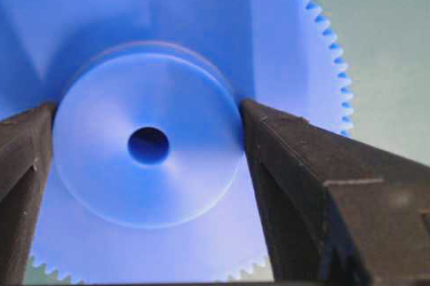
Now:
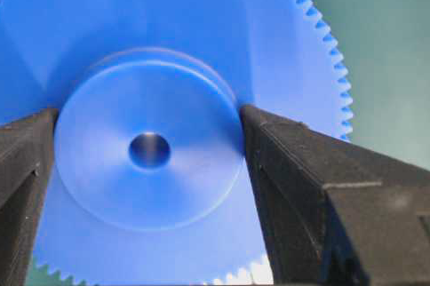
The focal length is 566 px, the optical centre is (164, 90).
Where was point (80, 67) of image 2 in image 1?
moved
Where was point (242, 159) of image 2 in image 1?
moved
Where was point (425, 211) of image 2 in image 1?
on the gripper
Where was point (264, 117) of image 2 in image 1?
moved
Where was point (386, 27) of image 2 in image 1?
out of view
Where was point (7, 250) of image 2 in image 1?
on the gripper
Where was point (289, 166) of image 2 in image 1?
on the gripper
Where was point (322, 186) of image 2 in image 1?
on the gripper
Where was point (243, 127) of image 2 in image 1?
moved
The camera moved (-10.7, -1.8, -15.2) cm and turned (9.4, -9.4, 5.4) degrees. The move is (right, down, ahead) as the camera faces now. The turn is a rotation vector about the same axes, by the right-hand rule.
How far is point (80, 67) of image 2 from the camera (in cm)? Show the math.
Match in image 1: it moved, so can't triangulate
Estimated depth ≈ 16.4 cm
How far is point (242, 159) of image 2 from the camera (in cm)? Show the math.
Match in image 1: it moved, so can't triangulate
Estimated depth ≈ 15.5 cm
